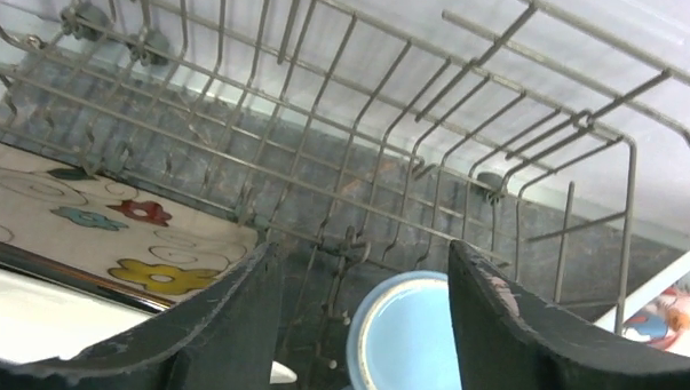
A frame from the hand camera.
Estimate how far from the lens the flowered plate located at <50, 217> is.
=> 0.252 m
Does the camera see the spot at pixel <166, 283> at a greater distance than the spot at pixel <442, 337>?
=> no
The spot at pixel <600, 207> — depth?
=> 0.518 m
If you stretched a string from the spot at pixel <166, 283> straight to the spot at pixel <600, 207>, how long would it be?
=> 0.472 m
